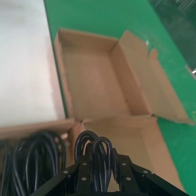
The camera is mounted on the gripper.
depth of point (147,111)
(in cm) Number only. 35.9
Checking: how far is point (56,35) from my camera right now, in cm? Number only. 37.2
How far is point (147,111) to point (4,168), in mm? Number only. 287
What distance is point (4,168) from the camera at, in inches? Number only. 7.8
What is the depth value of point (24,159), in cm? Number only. 21.8
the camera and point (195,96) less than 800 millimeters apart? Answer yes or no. yes
